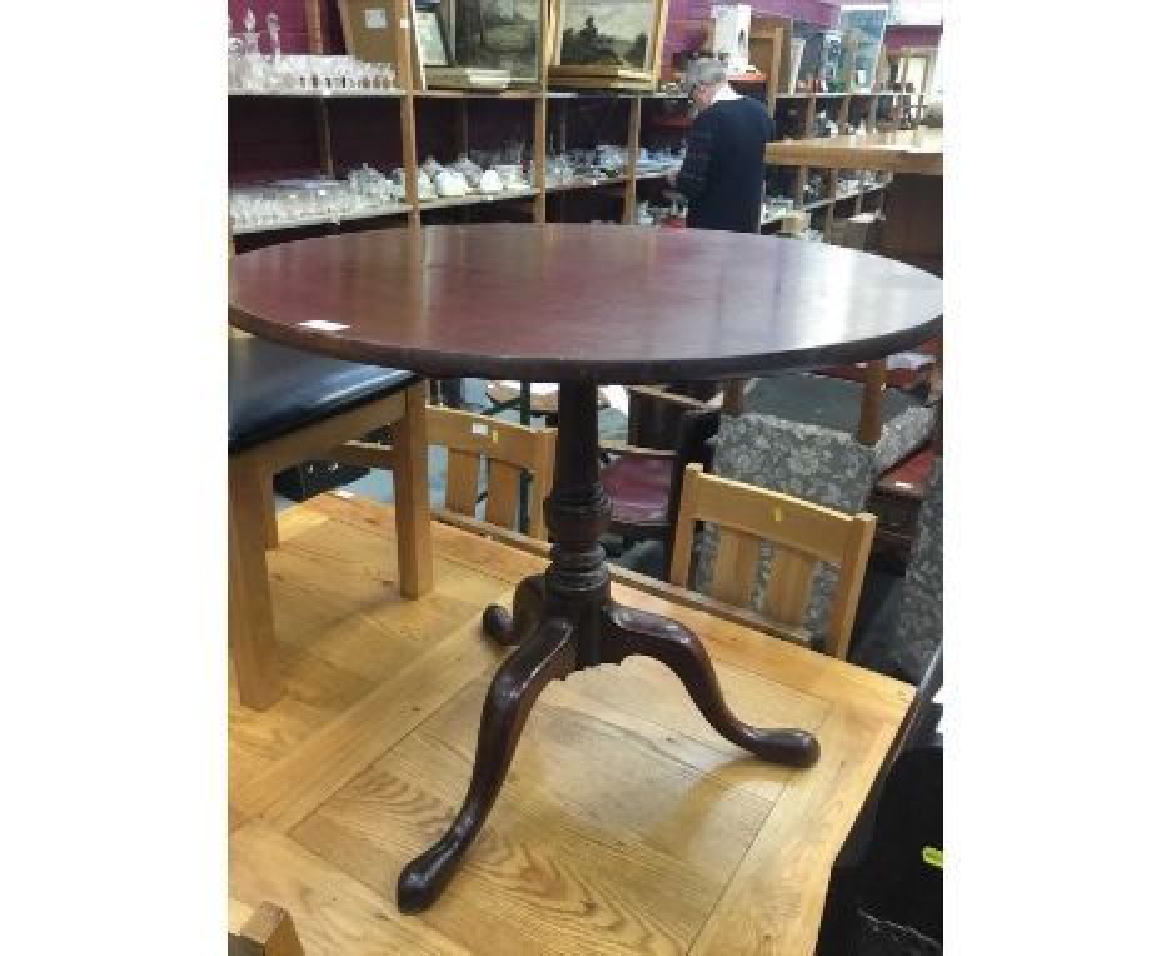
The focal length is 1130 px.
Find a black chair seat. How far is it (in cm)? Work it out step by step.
Position in the image: (296, 389)
Edges: (228, 396), (416, 376)
Size in pixels = √((416 − 228)² + (396 − 376)²) = 189 px
Real size ≈ 26.4 cm
Distance from the camera = focal length × real size ÷ size in pixels = 1130 × 26.4 ÷ 189 = 157.8 cm
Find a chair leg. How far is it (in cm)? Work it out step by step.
Position in the image: (251, 591)
Edges: (241, 466), (258, 709)
Size in pixels = √((258 − 241)² + (709 − 466)²) = 244 px
Real size ≈ 33.8 cm
Distance from the camera = focal length × real size ÷ size in pixels = 1130 × 33.8 ÷ 244 = 156.5 cm
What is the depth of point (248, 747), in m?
1.554
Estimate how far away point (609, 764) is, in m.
1.554
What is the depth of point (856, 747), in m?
1.588
